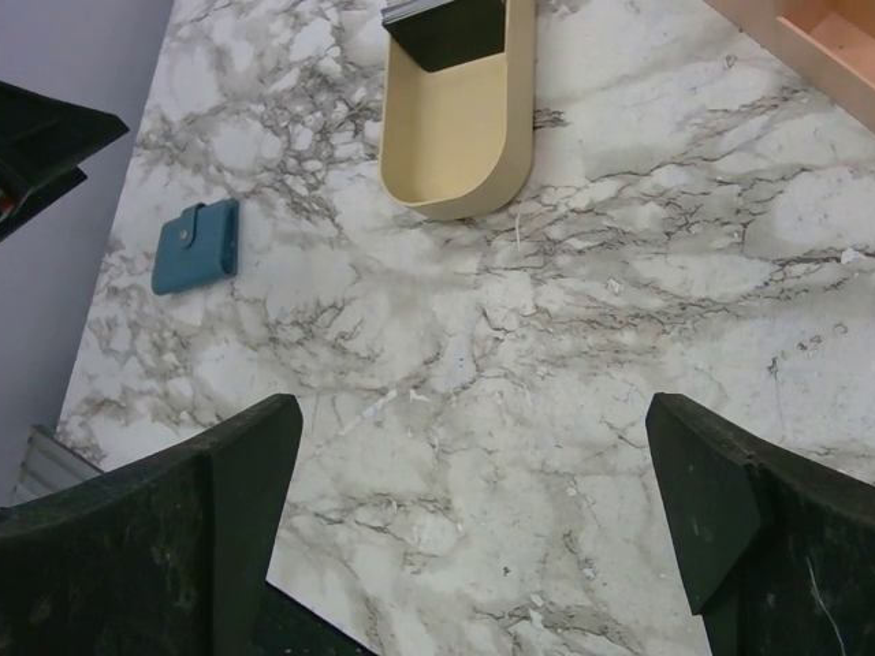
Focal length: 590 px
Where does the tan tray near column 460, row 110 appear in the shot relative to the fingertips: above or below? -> Above.
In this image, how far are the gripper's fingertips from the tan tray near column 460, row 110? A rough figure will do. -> About 33 cm.
